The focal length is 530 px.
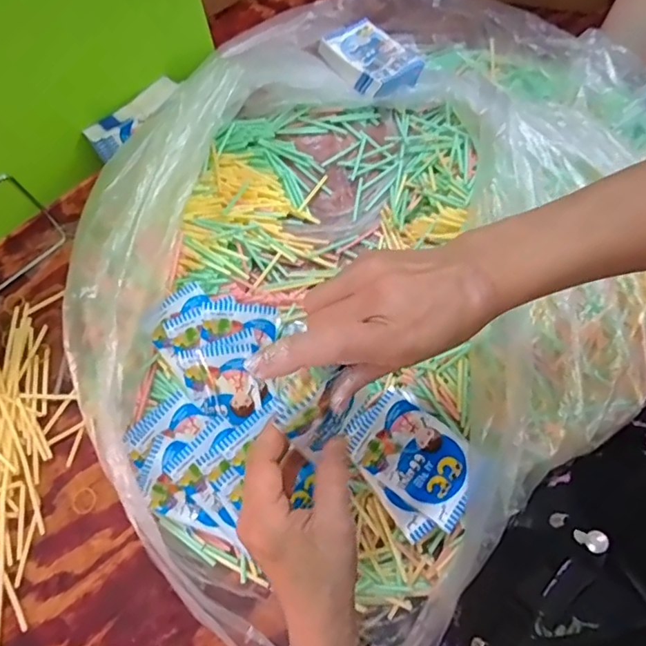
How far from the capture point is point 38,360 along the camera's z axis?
529 mm

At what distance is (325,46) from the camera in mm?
615

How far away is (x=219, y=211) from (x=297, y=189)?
0.093m

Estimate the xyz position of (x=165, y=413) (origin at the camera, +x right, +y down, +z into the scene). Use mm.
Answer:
(-141, 80, 478)

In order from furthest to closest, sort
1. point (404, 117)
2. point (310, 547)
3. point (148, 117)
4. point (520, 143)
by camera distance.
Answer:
1. point (404, 117)
2. point (148, 117)
3. point (520, 143)
4. point (310, 547)

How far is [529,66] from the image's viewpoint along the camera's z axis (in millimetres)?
587

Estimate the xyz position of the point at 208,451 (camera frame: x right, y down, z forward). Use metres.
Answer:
(-0.095, 0.107, 0.449)

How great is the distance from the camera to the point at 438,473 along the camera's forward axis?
437 mm

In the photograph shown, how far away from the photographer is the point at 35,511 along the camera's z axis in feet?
1.588

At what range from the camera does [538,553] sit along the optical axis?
1.276ft

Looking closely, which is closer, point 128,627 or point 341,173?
point 128,627

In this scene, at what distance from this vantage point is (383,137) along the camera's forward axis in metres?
0.600

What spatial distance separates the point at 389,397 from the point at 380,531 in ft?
0.368

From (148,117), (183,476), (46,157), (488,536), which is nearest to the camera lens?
(488,536)

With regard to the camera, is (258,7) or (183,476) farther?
(258,7)

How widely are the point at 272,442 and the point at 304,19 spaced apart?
0.492 metres

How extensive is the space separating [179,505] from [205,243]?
0.793 ft

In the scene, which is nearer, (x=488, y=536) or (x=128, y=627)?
(x=488, y=536)

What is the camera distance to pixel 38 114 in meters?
0.626

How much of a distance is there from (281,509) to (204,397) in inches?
7.11

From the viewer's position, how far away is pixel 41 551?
47.4 cm

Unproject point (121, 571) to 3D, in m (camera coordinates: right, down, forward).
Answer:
(-0.177, 0.218, 0.472)

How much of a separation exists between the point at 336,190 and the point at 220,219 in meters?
0.131
